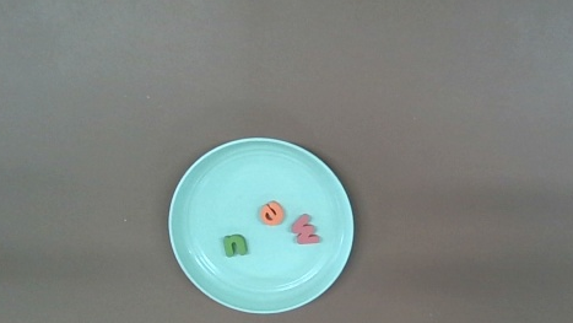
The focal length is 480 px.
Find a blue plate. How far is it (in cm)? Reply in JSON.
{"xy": [248, 263], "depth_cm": 54.3}
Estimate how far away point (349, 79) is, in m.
0.50
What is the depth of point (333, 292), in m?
0.56
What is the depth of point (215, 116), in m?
0.50
